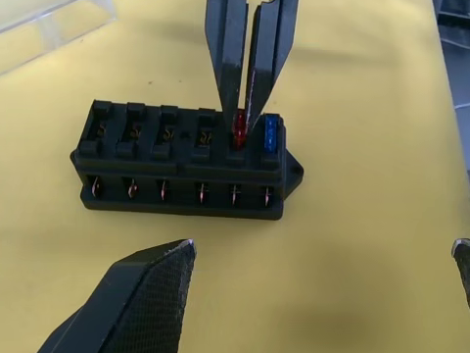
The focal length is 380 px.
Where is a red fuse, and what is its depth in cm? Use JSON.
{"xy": [241, 122], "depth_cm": 16.6}
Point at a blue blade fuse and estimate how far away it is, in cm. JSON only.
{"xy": [271, 119], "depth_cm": 17.4}
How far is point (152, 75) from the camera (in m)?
0.223
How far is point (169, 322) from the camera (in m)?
0.081
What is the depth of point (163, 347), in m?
0.076
